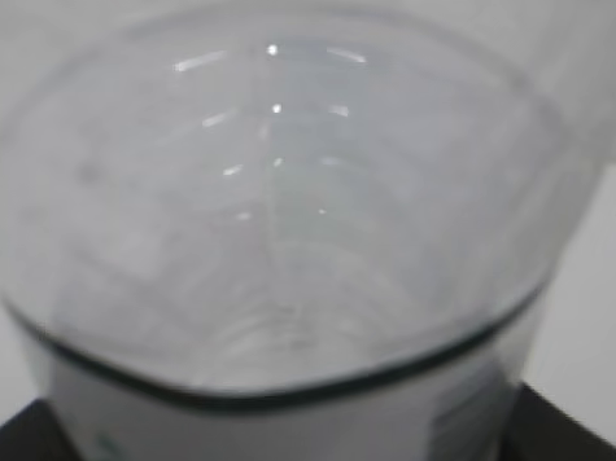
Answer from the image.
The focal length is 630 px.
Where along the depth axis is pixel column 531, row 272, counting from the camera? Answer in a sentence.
The distance between the lens and pixel column 531, row 272 is 34.1 centimeters.

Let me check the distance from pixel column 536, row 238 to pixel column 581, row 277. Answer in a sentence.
The Euclidean distance from pixel column 536, row 238 to pixel column 581, row 277 measures 3.3 centimeters.

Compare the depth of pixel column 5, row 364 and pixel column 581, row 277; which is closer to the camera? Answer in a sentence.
Between pixel column 5, row 364 and pixel column 581, row 277, the lens is nearest to pixel column 5, row 364.

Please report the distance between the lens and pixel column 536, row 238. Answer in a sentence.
Measured from the camera, pixel column 536, row 238 is 36.0 centimeters away.

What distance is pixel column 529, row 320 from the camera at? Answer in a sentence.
The camera is separated from pixel column 529, row 320 by 31.2 centimeters.

